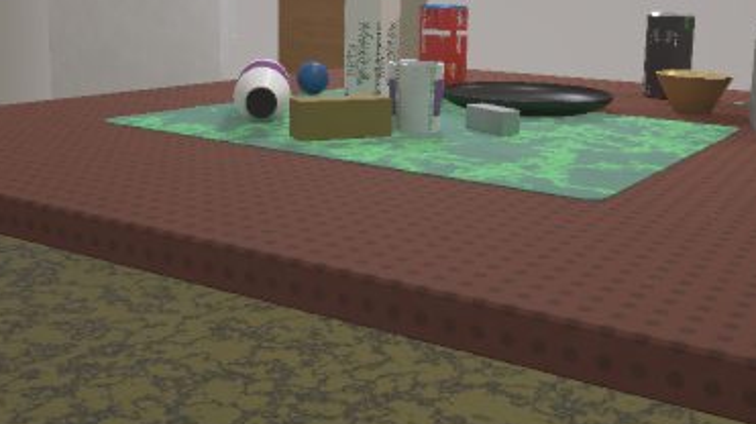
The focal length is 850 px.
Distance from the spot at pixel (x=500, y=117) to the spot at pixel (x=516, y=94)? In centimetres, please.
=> ~31 centimeters
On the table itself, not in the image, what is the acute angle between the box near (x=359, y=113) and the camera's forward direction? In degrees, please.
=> ~67°
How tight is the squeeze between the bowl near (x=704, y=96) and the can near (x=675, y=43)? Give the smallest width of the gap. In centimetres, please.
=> ~8 centimeters
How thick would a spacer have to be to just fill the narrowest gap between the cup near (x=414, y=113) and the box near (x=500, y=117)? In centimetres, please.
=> ~3 centimeters
